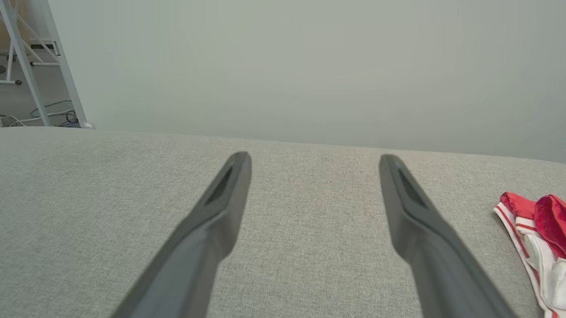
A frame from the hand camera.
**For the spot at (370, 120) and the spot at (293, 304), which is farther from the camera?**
Farther: the spot at (370, 120)

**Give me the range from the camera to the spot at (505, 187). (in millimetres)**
374 mm.

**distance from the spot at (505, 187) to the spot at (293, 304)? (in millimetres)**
Roughly 298 mm in a straight line.

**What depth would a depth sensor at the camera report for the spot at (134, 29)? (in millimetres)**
The camera is 706 mm from the spot at (134, 29).

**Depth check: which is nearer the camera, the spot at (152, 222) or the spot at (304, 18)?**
It looks like the spot at (152, 222) is nearer.

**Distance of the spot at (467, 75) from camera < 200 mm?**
no

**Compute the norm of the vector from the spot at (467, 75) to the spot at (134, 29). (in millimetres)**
I get 705 mm.

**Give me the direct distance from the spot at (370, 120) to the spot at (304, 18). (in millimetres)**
About 253 mm apart.

